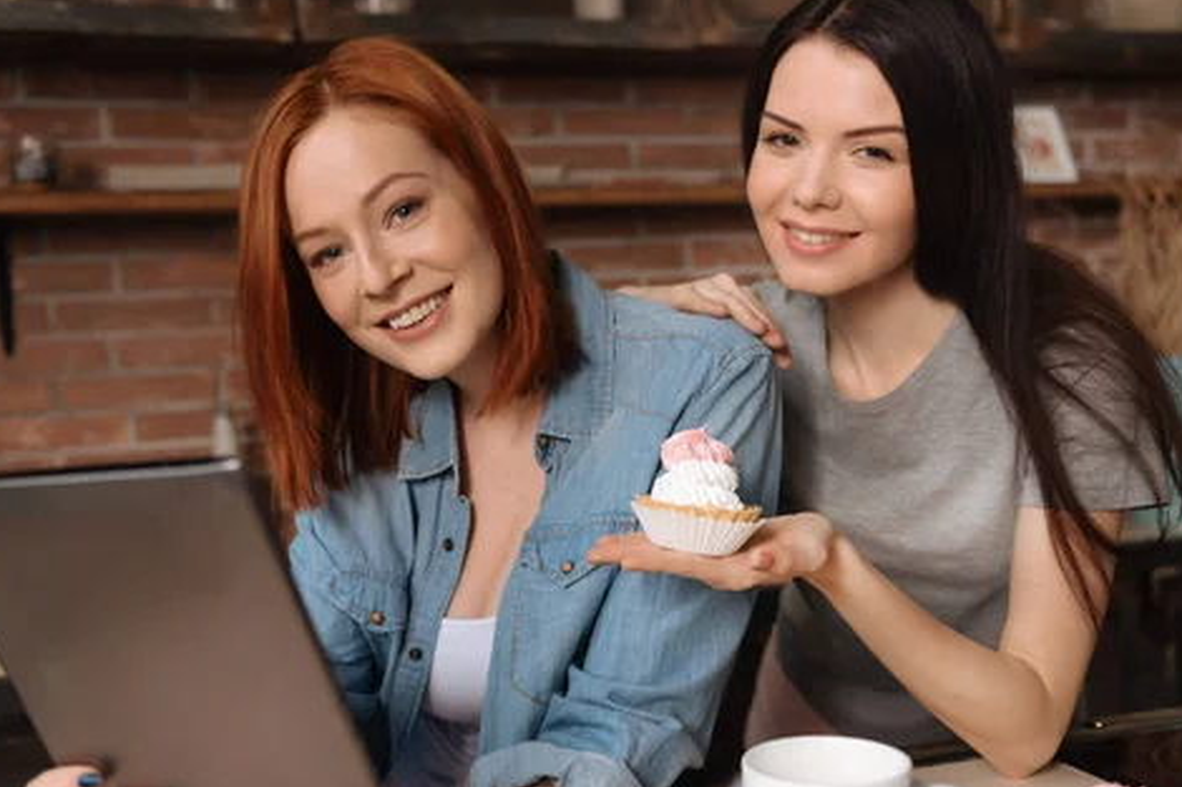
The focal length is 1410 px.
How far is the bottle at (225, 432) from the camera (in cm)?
257.8
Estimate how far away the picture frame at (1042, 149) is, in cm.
309.0
